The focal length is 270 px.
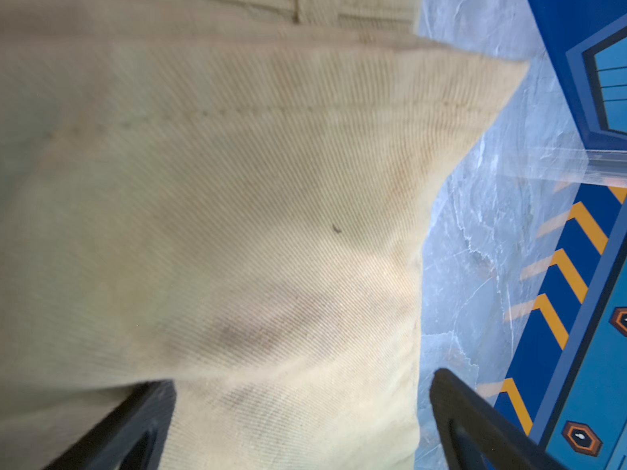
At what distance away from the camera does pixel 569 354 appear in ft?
1.604

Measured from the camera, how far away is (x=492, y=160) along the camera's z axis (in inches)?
9.07

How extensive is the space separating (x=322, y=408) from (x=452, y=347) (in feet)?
0.700

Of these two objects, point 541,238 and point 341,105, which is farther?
point 541,238

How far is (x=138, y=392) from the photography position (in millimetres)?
79

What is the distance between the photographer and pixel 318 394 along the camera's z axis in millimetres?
130

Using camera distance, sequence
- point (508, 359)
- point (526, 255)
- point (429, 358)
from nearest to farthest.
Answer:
point (429, 358) < point (526, 255) < point (508, 359)

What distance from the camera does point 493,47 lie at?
185 millimetres

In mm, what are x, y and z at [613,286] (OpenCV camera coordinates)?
(491, 79, 460)

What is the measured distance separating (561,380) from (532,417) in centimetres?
8.5

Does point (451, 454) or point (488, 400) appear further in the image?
point (488, 400)

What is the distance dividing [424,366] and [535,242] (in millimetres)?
255

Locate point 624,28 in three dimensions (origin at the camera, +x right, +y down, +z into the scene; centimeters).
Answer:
(25.6, -16.0, 22.9)

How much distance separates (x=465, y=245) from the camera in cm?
24.2

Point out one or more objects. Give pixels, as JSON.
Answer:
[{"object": "pants", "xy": [219, 203]}]

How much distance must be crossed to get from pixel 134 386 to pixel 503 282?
385 millimetres

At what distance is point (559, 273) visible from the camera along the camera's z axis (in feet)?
1.677

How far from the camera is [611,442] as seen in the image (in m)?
0.443
